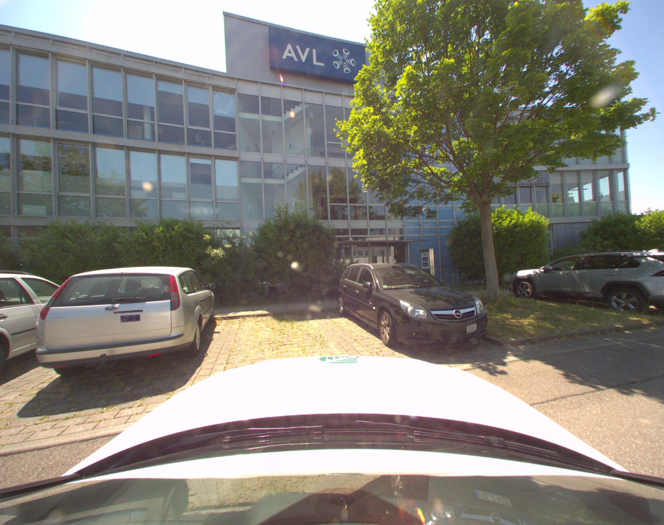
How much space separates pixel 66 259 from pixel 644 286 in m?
16.2

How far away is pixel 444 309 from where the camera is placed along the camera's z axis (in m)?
3.98

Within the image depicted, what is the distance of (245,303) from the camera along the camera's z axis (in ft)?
30.0

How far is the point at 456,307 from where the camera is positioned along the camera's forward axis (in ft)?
13.3

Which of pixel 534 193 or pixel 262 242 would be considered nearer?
pixel 262 242

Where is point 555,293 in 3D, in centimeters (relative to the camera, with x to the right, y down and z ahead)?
(723, 98, 801)

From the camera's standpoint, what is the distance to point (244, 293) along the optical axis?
10.5 metres

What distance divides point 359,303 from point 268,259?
4925mm

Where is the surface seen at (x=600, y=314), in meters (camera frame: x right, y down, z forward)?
(6.33, 1.20, 5.81)

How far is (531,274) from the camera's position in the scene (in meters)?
8.80

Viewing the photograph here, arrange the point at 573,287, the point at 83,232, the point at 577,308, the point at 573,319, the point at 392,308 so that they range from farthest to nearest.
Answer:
1. the point at 83,232
2. the point at 573,287
3. the point at 577,308
4. the point at 573,319
5. the point at 392,308

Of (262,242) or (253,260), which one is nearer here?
(253,260)

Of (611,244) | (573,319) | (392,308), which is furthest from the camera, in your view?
(611,244)

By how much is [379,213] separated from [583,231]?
13.1 meters

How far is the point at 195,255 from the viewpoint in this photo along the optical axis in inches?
345

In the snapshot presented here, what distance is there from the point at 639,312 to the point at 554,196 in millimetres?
16088

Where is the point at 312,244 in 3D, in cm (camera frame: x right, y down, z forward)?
(-76, -71, 977)

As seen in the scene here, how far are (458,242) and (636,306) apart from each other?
306 inches

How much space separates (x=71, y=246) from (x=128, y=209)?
413 centimetres

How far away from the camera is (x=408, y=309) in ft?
13.2

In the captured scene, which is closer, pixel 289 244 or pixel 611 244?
pixel 289 244

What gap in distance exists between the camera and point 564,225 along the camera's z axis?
55.7 ft

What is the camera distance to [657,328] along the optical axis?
495cm
